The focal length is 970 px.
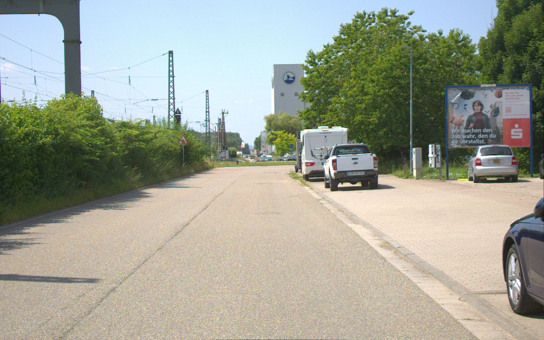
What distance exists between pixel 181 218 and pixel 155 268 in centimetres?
916

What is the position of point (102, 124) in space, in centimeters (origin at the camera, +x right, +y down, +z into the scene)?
(-487, -122, 2820)

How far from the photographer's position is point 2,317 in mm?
8884

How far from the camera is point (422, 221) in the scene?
20.0m

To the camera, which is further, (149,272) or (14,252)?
(14,252)

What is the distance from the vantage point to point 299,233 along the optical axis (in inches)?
706

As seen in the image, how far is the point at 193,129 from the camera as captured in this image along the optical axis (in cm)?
7338

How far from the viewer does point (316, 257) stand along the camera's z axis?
46.2ft

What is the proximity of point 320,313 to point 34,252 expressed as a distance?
669cm

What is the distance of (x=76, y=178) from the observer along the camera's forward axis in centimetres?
2836

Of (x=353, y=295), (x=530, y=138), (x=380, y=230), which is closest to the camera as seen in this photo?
(x=353, y=295)

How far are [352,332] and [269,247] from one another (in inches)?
284

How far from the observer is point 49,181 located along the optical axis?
25.2m

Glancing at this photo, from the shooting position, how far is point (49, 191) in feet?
81.0

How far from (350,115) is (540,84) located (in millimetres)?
17290

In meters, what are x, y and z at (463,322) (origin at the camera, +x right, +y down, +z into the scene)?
(1.76, 1.40, 8.84)

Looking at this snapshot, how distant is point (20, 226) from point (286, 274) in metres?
8.62

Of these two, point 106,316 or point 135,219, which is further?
point 135,219

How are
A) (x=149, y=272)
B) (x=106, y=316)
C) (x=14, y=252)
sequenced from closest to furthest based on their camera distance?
(x=106, y=316), (x=149, y=272), (x=14, y=252)

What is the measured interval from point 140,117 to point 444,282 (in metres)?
35.7

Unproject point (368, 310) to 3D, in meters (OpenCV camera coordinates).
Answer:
(0.95, 1.38, 9.40)

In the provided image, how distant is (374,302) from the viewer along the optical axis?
32.3 ft

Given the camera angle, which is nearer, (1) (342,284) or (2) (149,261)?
(1) (342,284)
